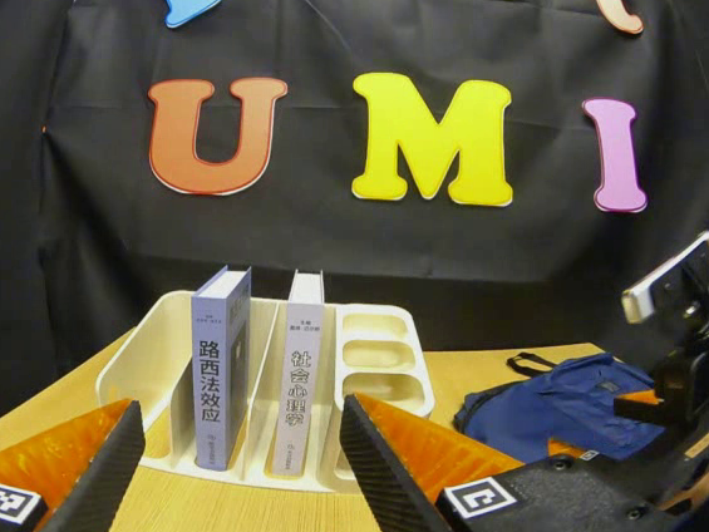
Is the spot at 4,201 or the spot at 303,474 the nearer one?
Pretty sure it's the spot at 303,474.
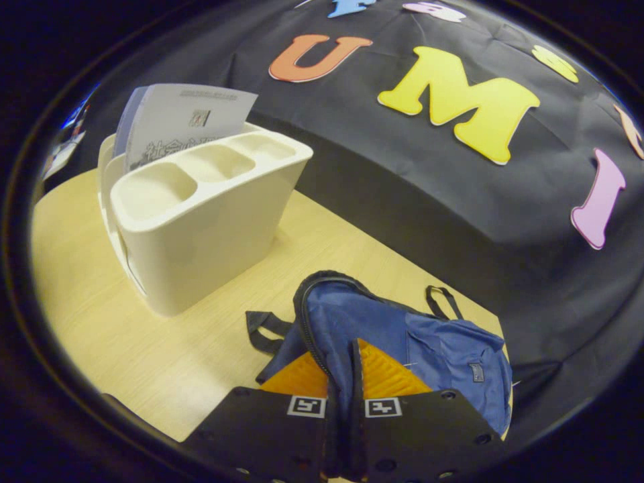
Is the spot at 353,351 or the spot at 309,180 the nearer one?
Pretty sure it's the spot at 353,351.
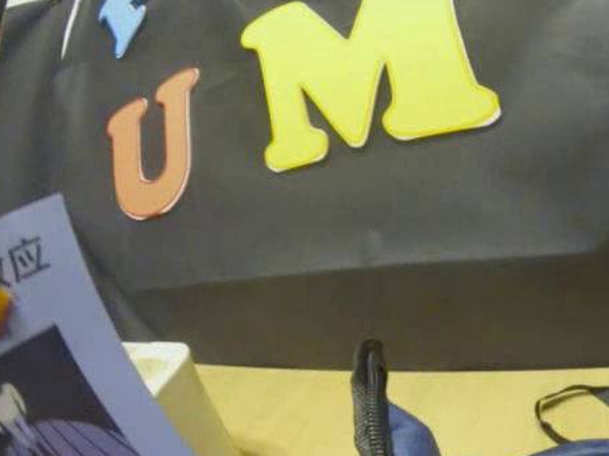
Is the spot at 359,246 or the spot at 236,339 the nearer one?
Pretty sure it's the spot at 359,246.
